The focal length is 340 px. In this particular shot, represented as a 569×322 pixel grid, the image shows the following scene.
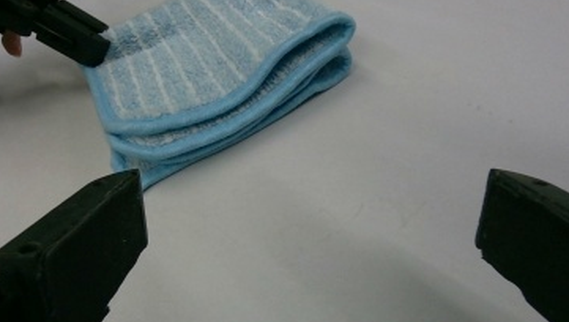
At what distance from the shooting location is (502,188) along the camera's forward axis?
3.16 inches

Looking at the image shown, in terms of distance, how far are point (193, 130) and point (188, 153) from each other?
13mm

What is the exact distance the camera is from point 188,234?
15.9 cm

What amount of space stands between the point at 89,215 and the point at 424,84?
17.4 cm

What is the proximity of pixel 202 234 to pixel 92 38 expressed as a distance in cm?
15.3

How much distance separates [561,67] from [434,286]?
0.449 feet

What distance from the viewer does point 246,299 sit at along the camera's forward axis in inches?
5.34

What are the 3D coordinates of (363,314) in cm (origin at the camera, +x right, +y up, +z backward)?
(2.8, -5.5, -12.4)

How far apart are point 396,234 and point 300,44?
4.33 inches

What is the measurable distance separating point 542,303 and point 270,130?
139 mm

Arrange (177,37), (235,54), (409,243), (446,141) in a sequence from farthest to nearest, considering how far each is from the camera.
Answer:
(177,37), (235,54), (446,141), (409,243)

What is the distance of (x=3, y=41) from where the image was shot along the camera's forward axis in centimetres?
25.1

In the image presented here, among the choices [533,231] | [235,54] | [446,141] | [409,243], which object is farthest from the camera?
[235,54]

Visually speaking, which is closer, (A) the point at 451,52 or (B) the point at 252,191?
(B) the point at 252,191

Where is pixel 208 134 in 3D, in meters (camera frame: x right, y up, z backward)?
(-0.038, 0.013, -0.169)

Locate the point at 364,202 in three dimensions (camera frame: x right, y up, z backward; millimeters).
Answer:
(35, -18, -151)

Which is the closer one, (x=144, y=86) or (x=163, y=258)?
(x=163, y=258)

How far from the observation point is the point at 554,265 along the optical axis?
0.230 feet

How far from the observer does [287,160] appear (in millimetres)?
173

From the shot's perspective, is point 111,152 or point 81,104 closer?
point 111,152

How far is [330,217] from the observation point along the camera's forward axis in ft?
0.492

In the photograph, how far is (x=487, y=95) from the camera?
0.569ft

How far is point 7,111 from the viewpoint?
255mm
